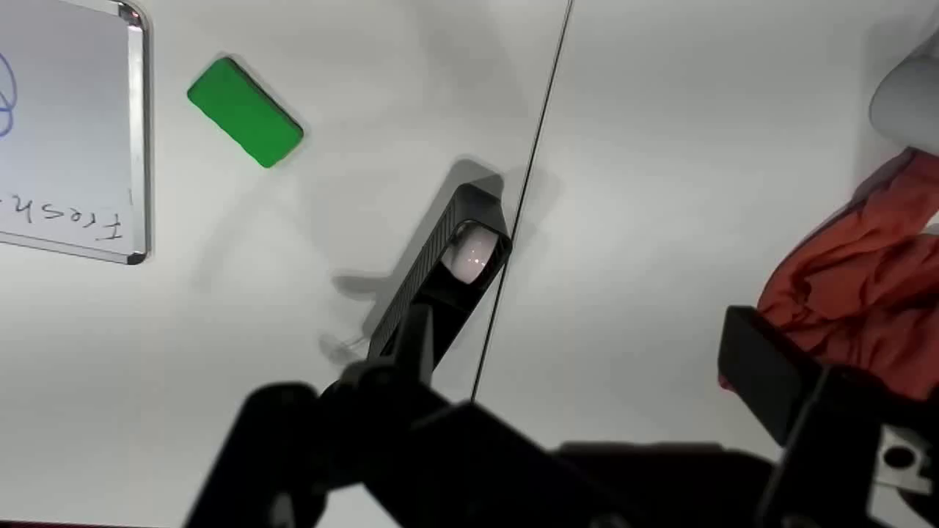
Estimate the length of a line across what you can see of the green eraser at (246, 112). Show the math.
True size ≈ 5.7 cm
Opposite edges: (227, 132), (266, 93)
Apparent size = √((266 − 227)² + (132 − 93)²) = 55 px
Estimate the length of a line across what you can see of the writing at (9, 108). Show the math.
True size ≈ 7.0 cm
Opposite edges: (9, 62), (9, 133)
Apparent size = 133 − 62 = 71 px
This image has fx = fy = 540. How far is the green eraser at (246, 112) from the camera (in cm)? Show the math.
Distance from the camera = focal length × true size ÷ apparent size = 540 × 5.7 ÷ 55 = 56.0 cm
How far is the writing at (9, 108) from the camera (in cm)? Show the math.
Distance from the camera = focal length × true size ÷ apparent size = 540 × 7.0 ÷ 71 = 53.2 cm
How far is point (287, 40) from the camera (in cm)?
52.9
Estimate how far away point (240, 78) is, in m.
0.523
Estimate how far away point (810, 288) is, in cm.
70.6
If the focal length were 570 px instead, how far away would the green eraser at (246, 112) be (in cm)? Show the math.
Distance from the camera = focal length × true size ÷ apparent size = 570 × 5.7 ÷ 55 = 59.1 cm
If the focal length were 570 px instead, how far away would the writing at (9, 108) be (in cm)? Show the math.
Distance from the camera = focal length × true size ÷ apparent size = 570 × 7.0 ÷ 71 = 56.2 cm
